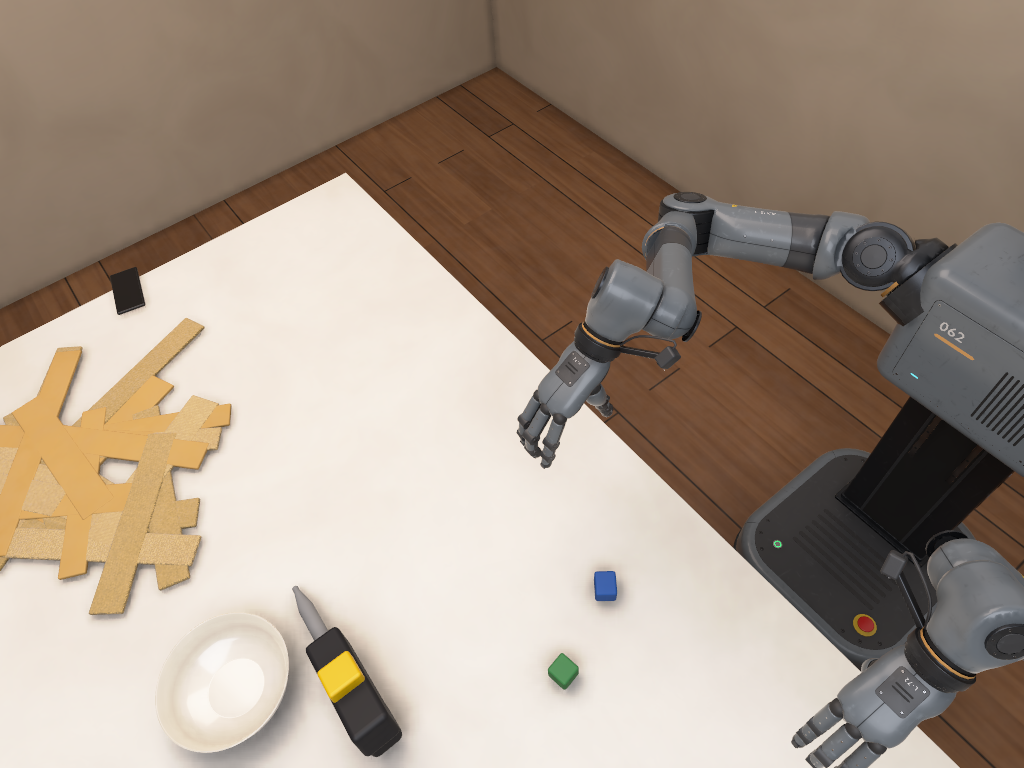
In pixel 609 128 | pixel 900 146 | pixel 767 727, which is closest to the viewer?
pixel 767 727

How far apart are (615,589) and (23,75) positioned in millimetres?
2367

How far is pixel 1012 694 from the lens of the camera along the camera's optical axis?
1667mm

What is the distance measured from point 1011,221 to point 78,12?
2.701 metres

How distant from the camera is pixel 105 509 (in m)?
1.249

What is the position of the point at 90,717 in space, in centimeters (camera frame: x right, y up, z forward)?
(-62.4, -49.4, 106.2)

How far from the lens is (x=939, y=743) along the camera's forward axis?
5.313ft

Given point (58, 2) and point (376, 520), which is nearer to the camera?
point (376, 520)

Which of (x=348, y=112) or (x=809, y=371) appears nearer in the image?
(x=809, y=371)

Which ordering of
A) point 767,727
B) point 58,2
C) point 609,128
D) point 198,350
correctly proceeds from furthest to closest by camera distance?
point 609,128 → point 58,2 → point 198,350 → point 767,727

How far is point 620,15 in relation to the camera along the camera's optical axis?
2497 mm

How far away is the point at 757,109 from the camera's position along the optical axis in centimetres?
223.5

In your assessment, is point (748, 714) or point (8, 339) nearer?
point (748, 714)

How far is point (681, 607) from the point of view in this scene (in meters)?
1.099

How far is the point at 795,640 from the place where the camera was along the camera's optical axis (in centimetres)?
106.0

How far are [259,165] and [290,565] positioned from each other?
2182 millimetres

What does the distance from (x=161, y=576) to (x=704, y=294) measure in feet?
6.125

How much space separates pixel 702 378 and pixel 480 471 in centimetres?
118.7

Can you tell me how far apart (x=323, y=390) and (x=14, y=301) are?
194.8cm

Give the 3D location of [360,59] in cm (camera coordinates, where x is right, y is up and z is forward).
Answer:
(-60.7, 130.0, 287.4)

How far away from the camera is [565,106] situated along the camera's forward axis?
3.052m

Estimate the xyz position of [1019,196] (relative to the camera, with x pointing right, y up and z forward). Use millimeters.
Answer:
(1228, 454, 1736)

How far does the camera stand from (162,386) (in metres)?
1.402
